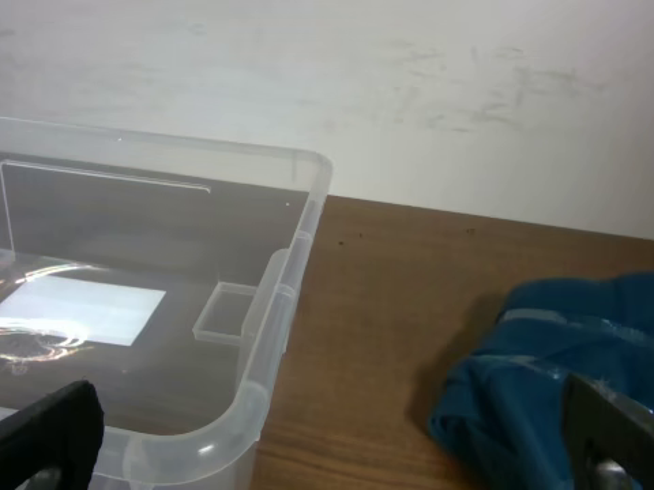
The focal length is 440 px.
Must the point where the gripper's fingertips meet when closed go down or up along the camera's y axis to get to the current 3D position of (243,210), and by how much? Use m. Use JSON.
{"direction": "up", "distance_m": 0.065}

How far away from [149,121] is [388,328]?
45.6 cm

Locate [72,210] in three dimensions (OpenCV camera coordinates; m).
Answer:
(-0.232, -0.032, 0.394)

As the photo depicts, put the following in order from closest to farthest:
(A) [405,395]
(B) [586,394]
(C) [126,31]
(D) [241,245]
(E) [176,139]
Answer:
(B) [586,394] → (A) [405,395] → (E) [176,139] → (D) [241,245] → (C) [126,31]

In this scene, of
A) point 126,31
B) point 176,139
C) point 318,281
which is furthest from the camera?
point 126,31

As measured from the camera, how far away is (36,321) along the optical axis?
1.112 feet

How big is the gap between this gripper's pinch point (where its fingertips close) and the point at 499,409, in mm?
188

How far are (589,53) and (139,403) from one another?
57.4cm

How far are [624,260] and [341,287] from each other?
0.363 metres

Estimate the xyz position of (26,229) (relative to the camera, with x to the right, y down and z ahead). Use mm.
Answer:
(-287, -15, 409)

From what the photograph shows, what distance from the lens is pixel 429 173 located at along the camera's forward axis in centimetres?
60.0

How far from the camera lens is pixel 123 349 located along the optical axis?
12.84 inches

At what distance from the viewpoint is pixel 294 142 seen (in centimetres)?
60.4

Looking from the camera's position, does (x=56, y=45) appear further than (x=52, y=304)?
Yes

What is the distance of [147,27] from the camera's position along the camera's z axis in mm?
554

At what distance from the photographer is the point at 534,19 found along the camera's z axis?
49.7cm

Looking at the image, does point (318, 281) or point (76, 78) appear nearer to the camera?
point (318, 281)

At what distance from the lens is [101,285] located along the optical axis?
1.274ft

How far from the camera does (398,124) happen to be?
573 mm

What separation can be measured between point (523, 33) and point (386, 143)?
0.198 m

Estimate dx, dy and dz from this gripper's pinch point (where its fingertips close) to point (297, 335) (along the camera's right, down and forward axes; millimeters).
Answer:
(-21, 40, 267)

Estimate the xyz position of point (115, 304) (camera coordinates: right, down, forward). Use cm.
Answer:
(-18.0, 5.0, 36.8)

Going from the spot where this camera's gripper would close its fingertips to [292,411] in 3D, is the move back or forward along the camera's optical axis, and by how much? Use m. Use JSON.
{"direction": "forward", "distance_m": 0.202}

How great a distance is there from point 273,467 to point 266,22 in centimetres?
49.0

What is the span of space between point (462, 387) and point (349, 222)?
1.020 feet

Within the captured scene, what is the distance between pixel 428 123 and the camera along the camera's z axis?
0.568m

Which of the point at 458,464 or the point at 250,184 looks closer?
the point at 458,464
